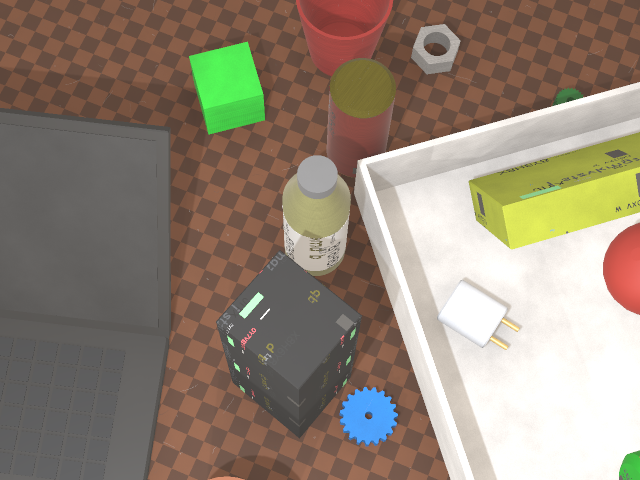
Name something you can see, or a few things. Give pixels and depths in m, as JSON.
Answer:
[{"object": "nut", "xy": [441, 38], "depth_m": 1.069}, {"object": "cup", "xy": [342, 25], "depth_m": 1.080}]

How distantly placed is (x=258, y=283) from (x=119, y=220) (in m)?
0.166

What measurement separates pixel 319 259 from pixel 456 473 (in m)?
0.206

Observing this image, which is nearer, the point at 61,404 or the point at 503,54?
the point at 61,404

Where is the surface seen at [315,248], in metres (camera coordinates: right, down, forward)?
(-0.004, 0.007, 0.932)

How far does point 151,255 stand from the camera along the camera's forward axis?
0.921m

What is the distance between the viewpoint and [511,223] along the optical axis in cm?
92.9

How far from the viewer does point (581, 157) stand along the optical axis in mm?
995

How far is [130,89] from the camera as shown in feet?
3.477

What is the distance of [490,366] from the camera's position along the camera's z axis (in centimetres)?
97.7

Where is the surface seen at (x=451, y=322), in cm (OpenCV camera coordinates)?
(11.1, 6.9, 97.2)

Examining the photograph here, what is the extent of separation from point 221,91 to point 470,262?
0.263m

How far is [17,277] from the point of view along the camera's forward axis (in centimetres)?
94.7

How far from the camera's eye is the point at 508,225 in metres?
0.929

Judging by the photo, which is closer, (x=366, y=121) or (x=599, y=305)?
(x=366, y=121)

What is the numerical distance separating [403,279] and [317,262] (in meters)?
0.082

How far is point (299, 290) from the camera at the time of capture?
2.592 feet

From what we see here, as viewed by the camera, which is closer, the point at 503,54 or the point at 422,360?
the point at 422,360
